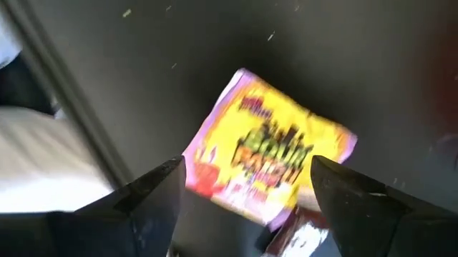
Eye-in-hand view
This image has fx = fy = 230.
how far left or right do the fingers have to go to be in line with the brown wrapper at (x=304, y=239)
right: 37 mm

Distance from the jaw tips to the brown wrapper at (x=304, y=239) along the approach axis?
15 mm

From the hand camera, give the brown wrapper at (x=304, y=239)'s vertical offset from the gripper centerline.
down: 61 mm

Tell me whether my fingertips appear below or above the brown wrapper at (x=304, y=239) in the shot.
above

